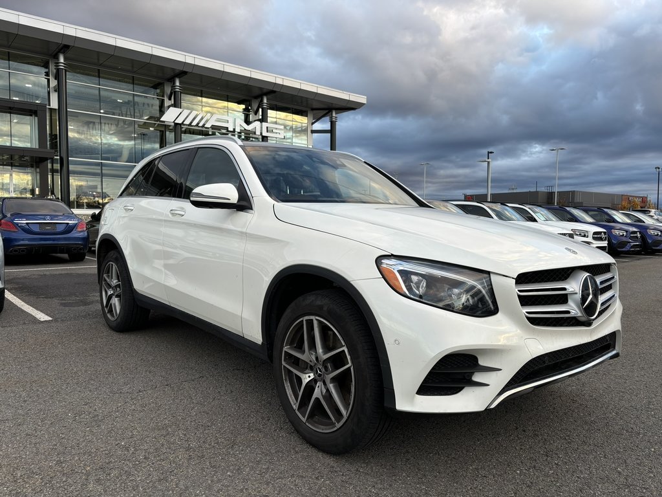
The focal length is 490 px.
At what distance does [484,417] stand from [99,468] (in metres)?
2.14

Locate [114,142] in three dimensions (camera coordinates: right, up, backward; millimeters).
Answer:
(-11841, 5770, -26484)

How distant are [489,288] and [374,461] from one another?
3.45 feet

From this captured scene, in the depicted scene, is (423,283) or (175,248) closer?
(423,283)

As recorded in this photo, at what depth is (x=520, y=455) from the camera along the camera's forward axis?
251 cm

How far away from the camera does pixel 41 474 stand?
7.46 ft

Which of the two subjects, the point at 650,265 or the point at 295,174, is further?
the point at 650,265

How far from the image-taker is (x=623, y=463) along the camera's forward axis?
96.0 inches

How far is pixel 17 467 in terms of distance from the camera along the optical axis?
91.7 inches

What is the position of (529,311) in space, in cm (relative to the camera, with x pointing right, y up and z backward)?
(90, -28, -219)

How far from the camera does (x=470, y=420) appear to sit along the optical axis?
2.92m

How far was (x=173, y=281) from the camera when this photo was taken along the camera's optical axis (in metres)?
3.76

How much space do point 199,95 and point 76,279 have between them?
23.9 meters

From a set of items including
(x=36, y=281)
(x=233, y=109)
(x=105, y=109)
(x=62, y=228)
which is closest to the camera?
(x=36, y=281)

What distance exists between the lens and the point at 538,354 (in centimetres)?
217

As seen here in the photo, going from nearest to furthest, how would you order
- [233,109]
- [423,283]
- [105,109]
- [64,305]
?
[423,283] → [64,305] → [105,109] → [233,109]

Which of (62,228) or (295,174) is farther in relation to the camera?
(62,228)

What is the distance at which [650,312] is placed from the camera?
641 cm

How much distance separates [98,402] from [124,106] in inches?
1075

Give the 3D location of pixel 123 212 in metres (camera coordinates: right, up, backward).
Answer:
(-2.01, 0.35, -4.70)

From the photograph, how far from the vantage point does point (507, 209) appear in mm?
12820

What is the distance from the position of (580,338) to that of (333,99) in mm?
31911

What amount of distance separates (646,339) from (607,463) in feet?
10.2
